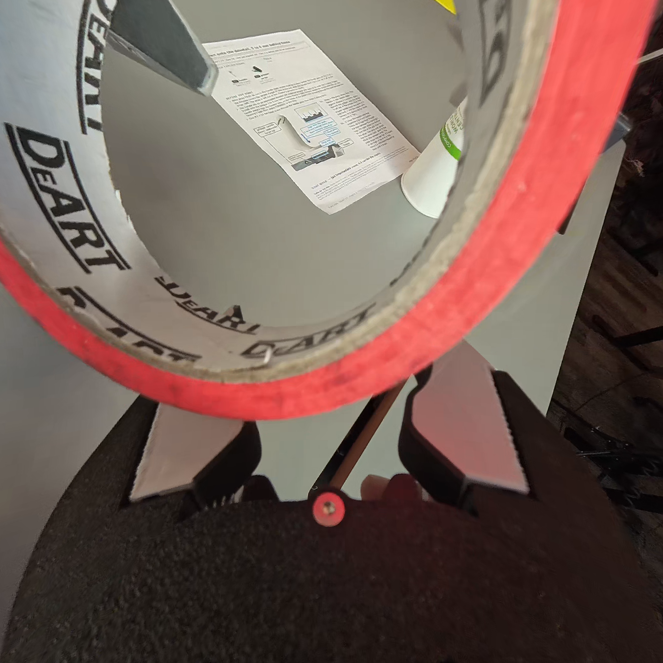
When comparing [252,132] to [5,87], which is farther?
[252,132]

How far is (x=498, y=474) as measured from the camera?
2.43 inches

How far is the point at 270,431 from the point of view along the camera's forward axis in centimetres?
22.4

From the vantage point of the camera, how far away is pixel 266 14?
41.2 centimetres

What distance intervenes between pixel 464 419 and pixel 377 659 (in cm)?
5.2

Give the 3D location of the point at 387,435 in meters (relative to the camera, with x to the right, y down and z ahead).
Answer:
(0.051, 0.094, 0.252)

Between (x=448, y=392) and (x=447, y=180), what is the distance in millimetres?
333

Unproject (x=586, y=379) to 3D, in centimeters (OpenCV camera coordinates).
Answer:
(170.3, 32.2, 186.1)

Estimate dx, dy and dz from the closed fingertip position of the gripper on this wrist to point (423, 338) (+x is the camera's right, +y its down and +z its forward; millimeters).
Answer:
(12, 15, -117)

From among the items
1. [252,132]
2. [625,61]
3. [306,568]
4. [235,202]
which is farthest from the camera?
[252,132]

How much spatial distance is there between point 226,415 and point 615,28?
6.4cm

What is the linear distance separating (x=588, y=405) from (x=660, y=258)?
2.221m

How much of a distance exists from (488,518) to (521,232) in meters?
0.054

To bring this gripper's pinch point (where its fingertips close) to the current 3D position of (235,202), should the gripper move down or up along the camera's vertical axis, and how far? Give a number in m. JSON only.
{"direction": "up", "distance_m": 0.119}

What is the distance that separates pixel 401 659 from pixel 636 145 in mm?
5595

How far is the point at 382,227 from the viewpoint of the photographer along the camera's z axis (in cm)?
33.8

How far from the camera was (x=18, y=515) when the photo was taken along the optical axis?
6.52 inches

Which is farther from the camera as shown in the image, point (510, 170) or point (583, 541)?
point (583, 541)

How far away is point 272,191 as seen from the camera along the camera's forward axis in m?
0.305

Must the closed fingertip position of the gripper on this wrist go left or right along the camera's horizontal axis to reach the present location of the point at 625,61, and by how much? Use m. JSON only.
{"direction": "right", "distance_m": 0.026}

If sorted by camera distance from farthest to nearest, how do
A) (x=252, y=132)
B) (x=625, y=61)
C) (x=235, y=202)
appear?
1. (x=252, y=132)
2. (x=235, y=202)
3. (x=625, y=61)

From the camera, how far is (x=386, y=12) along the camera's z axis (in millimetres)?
536

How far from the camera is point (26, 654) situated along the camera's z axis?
0.128 feet

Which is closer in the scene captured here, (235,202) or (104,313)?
(104,313)

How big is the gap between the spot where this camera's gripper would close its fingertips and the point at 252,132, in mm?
295

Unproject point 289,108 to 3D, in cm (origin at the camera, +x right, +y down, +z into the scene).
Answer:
(-5.4, -28.8, 35.9)

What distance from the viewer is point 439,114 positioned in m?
0.468
